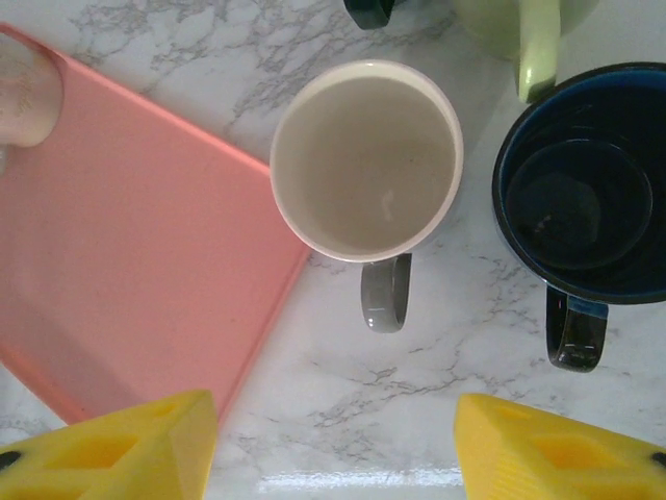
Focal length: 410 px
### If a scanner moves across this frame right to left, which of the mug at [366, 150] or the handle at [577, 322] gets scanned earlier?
The handle

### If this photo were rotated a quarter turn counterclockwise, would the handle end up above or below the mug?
Above

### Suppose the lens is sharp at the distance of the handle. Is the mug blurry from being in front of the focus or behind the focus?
Behind the focus

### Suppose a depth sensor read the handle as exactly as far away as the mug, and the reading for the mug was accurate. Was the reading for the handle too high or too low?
Too high

